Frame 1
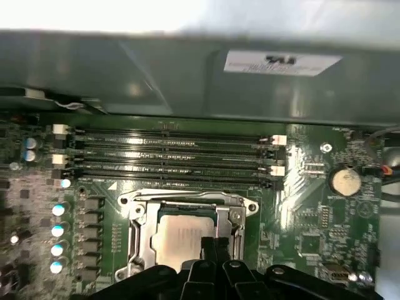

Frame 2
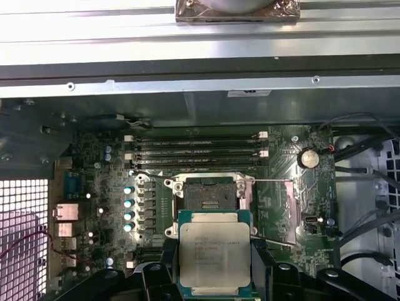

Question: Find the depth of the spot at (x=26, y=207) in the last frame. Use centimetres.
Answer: The scene depth at the spot at (x=26, y=207) in the last frame is 21.7 centimetres.

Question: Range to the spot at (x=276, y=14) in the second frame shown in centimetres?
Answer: The distance from the camera to the spot at (x=276, y=14) in the second frame shown comes out to 31.1 centimetres.

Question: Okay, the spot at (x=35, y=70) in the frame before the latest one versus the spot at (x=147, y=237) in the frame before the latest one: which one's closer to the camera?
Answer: Between the spot at (x=35, y=70) in the frame before the latest one and the spot at (x=147, y=237) in the frame before the latest one, the one that comes first in depth is the spot at (x=35, y=70) in the frame before the latest one.

